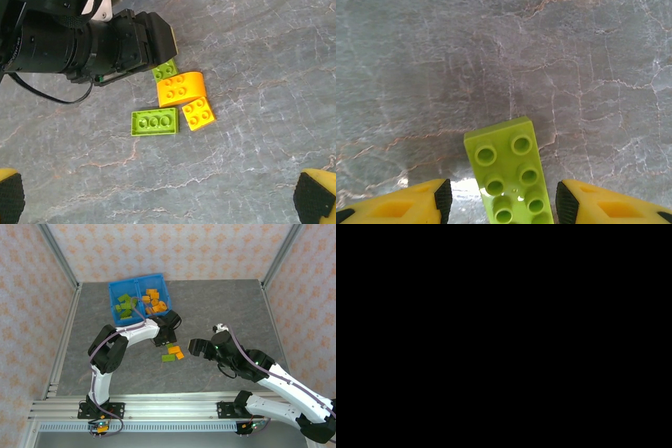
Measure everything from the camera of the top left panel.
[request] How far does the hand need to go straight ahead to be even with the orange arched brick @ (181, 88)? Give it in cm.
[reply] 23.1 centimeters
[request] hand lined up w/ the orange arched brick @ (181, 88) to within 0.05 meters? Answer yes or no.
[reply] No
